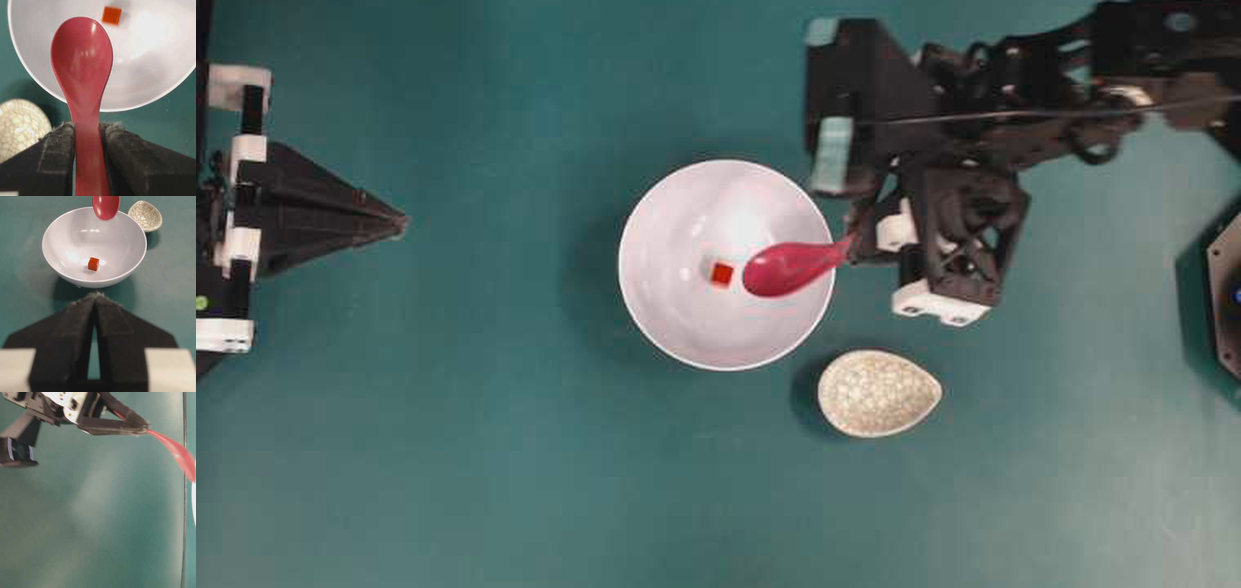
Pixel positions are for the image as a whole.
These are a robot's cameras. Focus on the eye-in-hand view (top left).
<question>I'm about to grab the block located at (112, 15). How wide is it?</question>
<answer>1.5 cm</answer>
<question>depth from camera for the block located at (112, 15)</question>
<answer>29.2 cm</answer>
